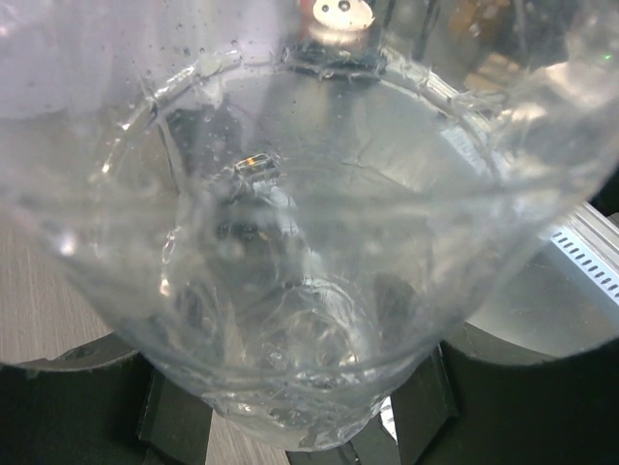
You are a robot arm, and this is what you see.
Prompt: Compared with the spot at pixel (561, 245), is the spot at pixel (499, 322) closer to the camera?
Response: yes

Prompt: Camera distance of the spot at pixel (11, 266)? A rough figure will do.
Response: Somewhere near 18 inches.

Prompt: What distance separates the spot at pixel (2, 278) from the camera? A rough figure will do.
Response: Depth: 17 inches.

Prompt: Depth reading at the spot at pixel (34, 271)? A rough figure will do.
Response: Roughly 18 inches.

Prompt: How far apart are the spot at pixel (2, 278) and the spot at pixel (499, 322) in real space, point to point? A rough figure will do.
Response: Around 24 inches, point to point.

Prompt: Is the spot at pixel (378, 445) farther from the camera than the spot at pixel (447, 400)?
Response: yes

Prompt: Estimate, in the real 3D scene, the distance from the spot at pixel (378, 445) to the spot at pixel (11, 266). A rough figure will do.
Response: About 18 inches, straight-line.

